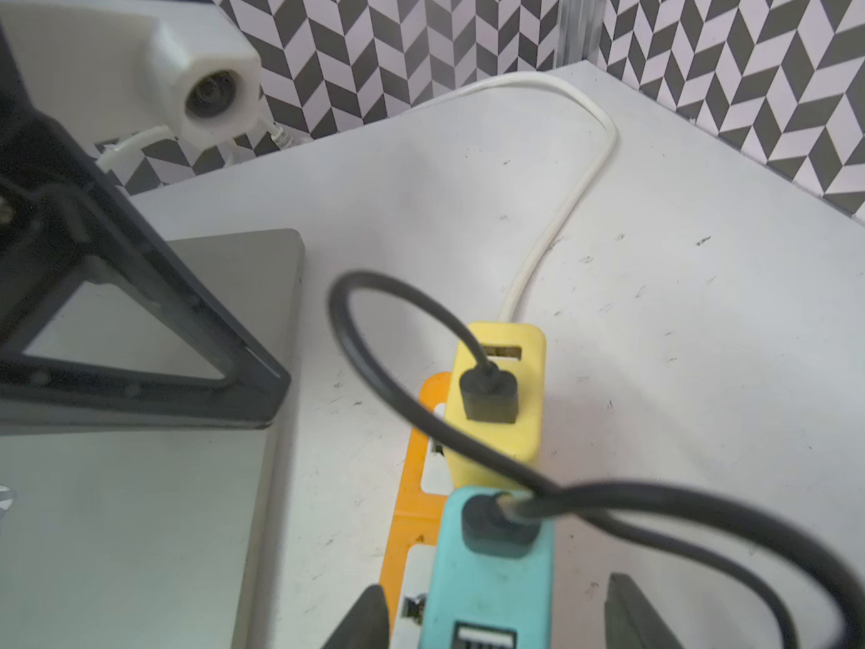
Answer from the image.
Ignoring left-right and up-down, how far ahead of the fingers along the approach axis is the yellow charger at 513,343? Close to 4.5 cm.
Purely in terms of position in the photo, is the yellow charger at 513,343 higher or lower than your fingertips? In the photo, the yellow charger at 513,343 appears higher than the fingertips.
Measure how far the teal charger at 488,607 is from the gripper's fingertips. Looks like 1.7 cm.
